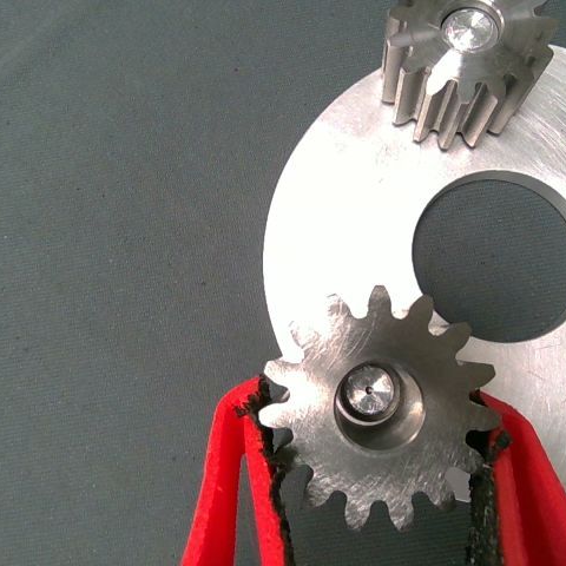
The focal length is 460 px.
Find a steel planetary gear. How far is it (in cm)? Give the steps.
Position in the image: (379, 412)
Edges: (327, 313), (444, 507)
Size in pixels = √((444 - 327)² + (507 - 313)²) = 227 px
Real size ≈ 3.7 cm
Distance from the camera = focal length × real size / size in pixels = 460 × 3.7 / 227 = 7.5 cm
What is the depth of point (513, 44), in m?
0.108
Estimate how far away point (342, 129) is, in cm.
13.6
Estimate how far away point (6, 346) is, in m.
0.137
